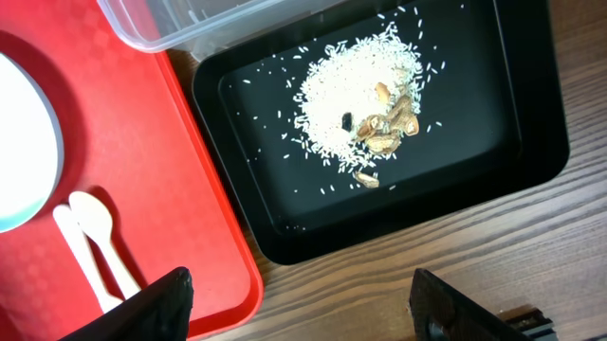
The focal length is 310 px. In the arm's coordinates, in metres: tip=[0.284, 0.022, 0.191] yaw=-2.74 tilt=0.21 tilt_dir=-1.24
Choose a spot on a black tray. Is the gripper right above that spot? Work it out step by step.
Black tray: at (496, 151)
Spot straight below the gripper: (298, 161)
Offset right in the image ≈ 0.183 m
Offset up in the image ≈ 0.012 m
Image right, in the arm's axes = (cos(yaw), sin(yaw)) = (cos(-2.74), sin(-2.74)) = (-0.920, -0.391)
Image up, in the arm's axes = (-sin(yaw), cos(yaw)) = (0.391, -0.920)
Move = offset right * image right + offset up * image up = 0.183 * (-0.920, -0.391) + 0.012 * (0.391, -0.920) = (-0.164, -0.083) m
Target = tip + move = (0.284, 0.022) + (-0.164, -0.083) = (0.120, -0.061) m
Distance to move = sqrt((-0.164)^2 + (-0.083)^2) = 0.184 m
Lined up (within 0.02 m)? 0.184 >= 0.02, so no
